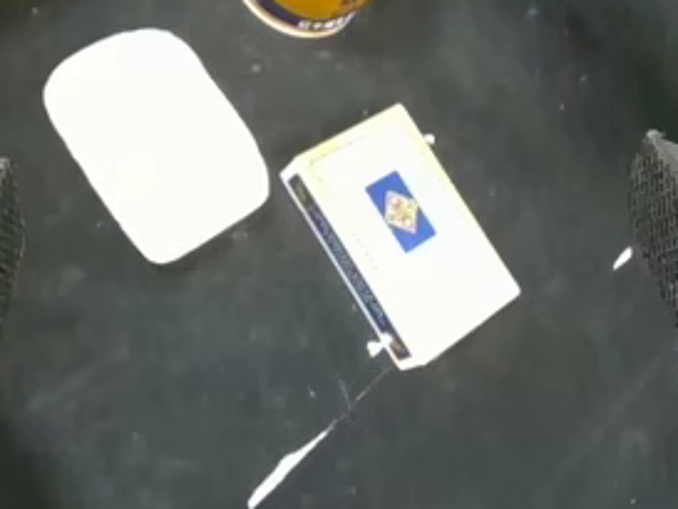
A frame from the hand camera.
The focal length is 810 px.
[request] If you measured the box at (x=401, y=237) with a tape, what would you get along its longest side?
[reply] 9.4 cm
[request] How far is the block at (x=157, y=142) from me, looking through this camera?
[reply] 30.1 cm
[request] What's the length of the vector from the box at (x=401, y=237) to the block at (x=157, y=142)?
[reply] 10.5 cm
